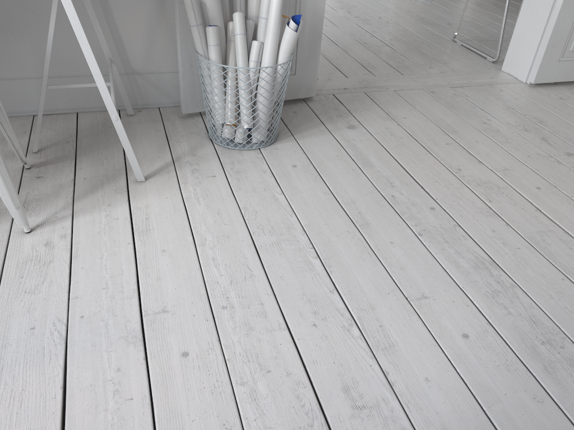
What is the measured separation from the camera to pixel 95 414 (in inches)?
40.4

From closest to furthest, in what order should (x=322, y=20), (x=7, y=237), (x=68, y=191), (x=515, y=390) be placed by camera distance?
1. (x=515, y=390)
2. (x=7, y=237)
3. (x=68, y=191)
4. (x=322, y=20)

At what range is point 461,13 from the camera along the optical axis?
421 centimetres

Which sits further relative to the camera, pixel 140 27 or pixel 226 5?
pixel 140 27

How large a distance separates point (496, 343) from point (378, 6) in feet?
11.8

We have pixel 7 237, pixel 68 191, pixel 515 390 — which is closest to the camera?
pixel 515 390

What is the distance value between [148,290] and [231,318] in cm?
24

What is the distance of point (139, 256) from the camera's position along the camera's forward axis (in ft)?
4.69

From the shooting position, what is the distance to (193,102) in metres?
2.16

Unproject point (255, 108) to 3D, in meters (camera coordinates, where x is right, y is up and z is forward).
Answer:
(-0.13, 0.42, 1.98)

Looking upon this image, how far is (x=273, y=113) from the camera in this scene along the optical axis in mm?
1950

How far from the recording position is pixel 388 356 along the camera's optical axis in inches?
47.2

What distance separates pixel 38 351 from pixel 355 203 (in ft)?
3.47

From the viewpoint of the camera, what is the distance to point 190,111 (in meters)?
2.18

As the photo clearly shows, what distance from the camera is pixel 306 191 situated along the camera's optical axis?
1.77 meters

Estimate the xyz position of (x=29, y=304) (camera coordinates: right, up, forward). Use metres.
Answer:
(-0.65, -0.23, 1.26)

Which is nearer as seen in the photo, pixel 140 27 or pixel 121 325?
pixel 121 325

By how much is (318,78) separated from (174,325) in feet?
6.05

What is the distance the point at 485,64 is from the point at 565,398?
8.13ft

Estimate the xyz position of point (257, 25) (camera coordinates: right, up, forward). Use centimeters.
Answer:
(-12, 74, 197)

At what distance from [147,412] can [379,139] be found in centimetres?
150

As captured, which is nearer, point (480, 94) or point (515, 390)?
point (515, 390)

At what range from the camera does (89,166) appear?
182cm
